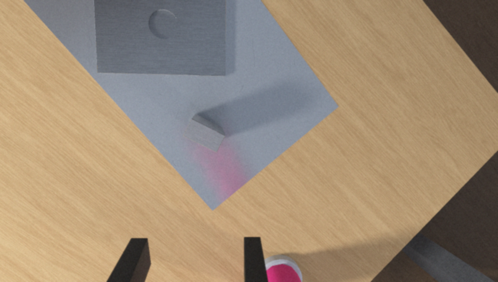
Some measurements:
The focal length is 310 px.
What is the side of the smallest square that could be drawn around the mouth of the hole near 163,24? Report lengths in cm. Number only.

4.6

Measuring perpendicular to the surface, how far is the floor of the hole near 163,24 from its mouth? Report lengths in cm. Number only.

0.7

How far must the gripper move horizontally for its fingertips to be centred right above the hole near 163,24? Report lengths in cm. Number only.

19.4

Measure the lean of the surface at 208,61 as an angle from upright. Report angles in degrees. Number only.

90

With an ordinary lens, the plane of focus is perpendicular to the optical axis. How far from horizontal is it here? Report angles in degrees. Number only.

11

